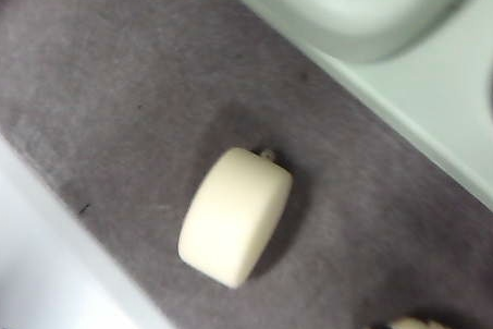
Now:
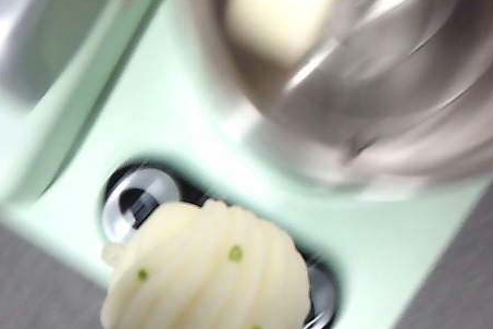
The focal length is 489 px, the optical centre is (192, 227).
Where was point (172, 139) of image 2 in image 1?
out of view
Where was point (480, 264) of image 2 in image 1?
out of view
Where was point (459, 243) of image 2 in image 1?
out of view
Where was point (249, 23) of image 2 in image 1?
out of view
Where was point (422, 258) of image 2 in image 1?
out of view
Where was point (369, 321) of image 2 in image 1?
out of view
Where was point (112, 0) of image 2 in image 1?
out of view
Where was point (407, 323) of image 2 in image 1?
out of view
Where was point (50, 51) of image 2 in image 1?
out of view
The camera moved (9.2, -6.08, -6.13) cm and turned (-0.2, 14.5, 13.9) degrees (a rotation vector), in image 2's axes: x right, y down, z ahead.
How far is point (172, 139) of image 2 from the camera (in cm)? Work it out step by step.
Match in image 1: out of view, so can't triangulate
Depth by eye ~ 24.4 cm
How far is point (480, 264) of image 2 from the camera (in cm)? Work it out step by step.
Match in image 1: out of view, so can't triangulate
Depth by eye ~ 28.7 cm
